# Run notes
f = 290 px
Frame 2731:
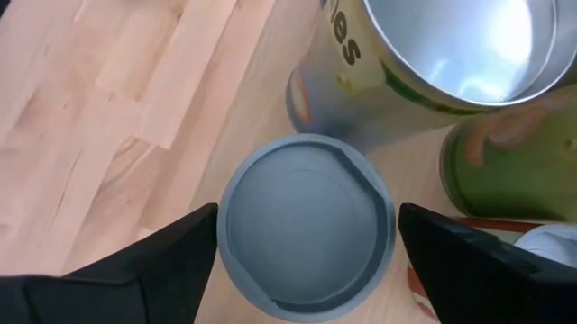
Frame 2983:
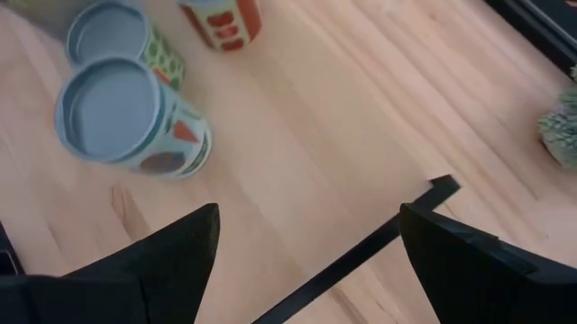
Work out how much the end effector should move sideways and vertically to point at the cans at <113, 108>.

0.111 m to the left, 0.027 m up

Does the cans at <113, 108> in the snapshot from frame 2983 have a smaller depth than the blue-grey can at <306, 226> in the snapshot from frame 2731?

nope

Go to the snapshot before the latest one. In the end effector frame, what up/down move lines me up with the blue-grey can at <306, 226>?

0.005 m down

